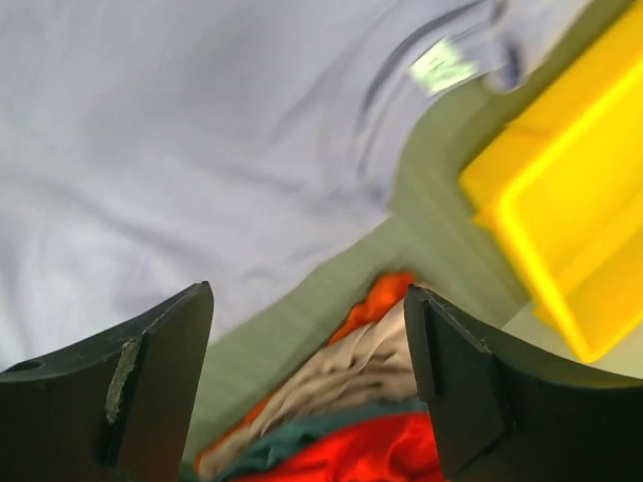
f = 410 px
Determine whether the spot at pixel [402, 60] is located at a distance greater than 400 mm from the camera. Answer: no
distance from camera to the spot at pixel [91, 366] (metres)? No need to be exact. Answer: About 0.07 m from the camera.
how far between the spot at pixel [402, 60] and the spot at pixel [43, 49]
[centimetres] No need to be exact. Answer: About 20 cm.
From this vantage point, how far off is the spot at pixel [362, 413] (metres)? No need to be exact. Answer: It's about 0.30 m away.
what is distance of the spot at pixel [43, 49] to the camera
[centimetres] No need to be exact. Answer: 19 cm, roughly.
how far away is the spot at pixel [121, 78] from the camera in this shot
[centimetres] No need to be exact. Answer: I'd estimate 21 cm.
